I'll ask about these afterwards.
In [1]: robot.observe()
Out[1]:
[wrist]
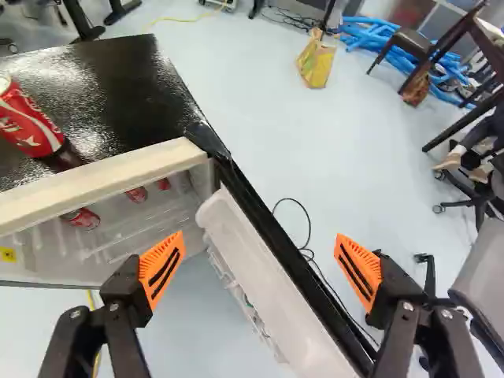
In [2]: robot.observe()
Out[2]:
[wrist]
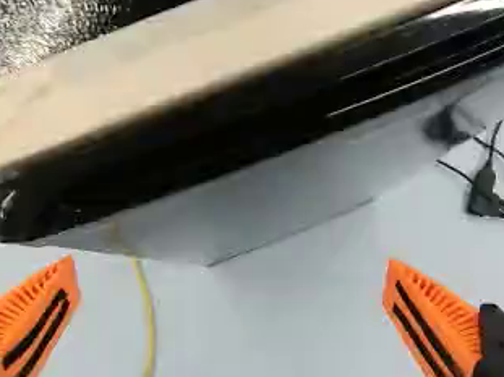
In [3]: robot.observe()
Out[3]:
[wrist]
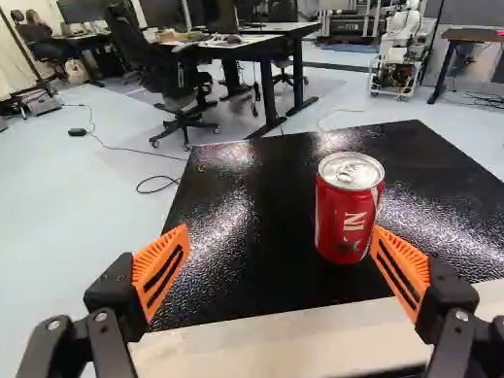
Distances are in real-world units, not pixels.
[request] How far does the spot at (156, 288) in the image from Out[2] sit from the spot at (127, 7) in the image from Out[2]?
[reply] 816mm
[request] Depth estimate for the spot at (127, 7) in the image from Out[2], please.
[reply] 215mm
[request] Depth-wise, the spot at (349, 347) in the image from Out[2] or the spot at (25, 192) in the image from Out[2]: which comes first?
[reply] the spot at (25, 192) in the image from Out[2]
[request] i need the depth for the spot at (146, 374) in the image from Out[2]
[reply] 895mm
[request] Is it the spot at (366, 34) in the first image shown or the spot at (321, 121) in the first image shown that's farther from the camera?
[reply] the spot at (366, 34) in the first image shown
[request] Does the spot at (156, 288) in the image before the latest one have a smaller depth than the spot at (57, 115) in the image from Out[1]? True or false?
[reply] false
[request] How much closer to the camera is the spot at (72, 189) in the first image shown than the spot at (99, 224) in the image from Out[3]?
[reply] 1272mm
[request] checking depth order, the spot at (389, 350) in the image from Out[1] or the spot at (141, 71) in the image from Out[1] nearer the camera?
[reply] the spot at (389, 350) in the image from Out[1]
